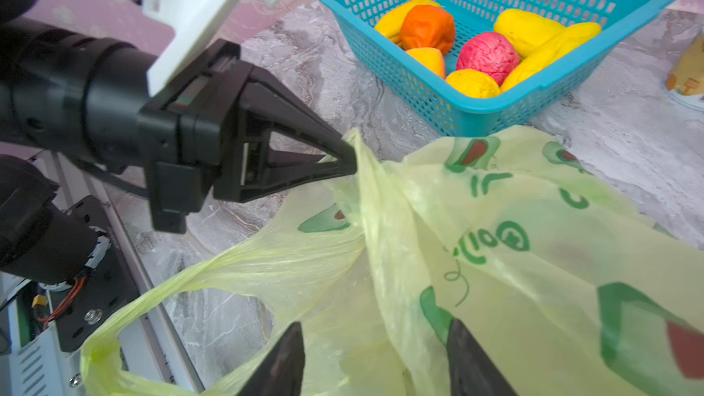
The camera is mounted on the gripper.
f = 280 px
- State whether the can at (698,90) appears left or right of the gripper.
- Right!
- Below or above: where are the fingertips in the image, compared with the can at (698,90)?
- Below.
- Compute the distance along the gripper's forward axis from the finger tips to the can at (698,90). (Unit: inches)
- Approx. 9in.
